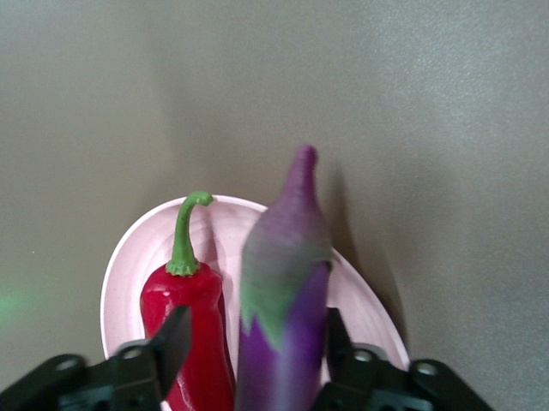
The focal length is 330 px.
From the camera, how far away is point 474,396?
93mm

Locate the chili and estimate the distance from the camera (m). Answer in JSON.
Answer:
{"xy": [205, 344], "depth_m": 0.183}

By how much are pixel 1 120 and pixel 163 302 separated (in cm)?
24.0

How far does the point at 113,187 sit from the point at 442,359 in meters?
0.23

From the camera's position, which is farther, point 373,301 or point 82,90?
point 82,90

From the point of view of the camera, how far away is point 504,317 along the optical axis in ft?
0.46

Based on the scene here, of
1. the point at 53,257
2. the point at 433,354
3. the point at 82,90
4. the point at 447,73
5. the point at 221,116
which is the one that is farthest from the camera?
the point at 53,257

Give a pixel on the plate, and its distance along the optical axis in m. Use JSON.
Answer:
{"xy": [138, 257], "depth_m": 0.208}

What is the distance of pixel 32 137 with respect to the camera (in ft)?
0.88

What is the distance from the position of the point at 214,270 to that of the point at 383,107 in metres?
0.13

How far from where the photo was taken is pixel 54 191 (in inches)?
10.45

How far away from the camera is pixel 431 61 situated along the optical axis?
0.453 feet

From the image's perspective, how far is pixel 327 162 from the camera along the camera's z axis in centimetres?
16.4

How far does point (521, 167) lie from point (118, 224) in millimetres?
239

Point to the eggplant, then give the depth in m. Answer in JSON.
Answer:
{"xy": [286, 257], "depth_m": 0.115}

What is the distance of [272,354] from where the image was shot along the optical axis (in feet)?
0.38

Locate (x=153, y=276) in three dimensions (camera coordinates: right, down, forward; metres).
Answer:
(-0.067, 0.037, 0.178)

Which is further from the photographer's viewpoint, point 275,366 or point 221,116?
point 221,116

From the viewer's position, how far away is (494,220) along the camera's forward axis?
0.14 m

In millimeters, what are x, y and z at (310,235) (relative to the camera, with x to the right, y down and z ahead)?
(12, 10, 123)
